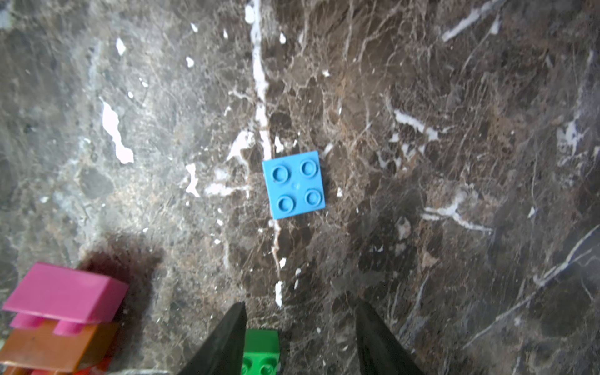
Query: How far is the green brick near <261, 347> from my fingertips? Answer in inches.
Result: 2.6
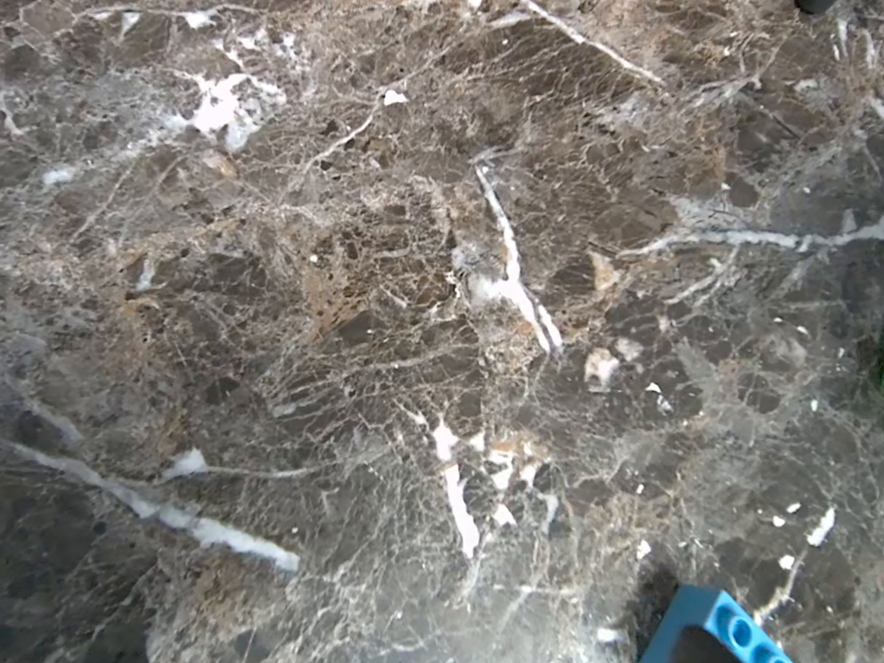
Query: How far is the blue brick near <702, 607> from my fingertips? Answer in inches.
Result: 5.5
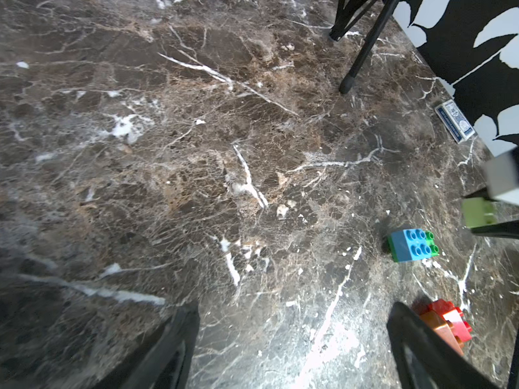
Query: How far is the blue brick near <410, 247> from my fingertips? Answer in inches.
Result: 7.9
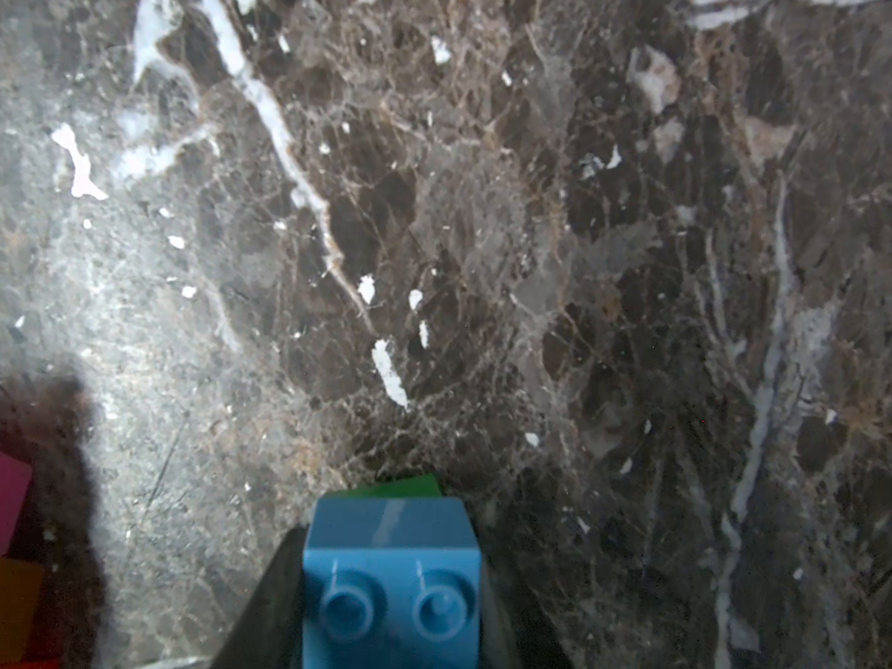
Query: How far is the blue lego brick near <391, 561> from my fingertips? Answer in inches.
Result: 0.7
